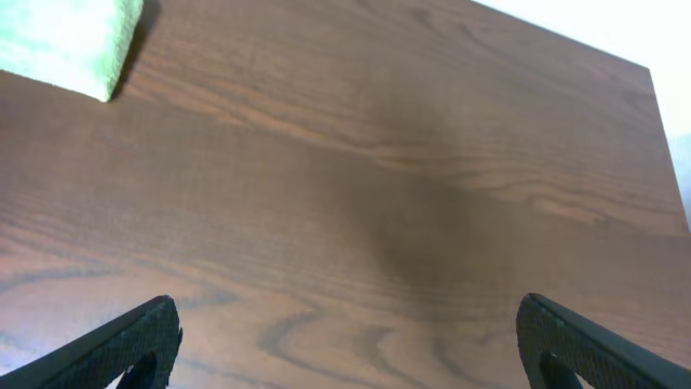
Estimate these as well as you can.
the cloth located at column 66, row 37 horizontal offset from tool tip (cm; use signs: + is right): -27
the cloth camera distance (cm): 33
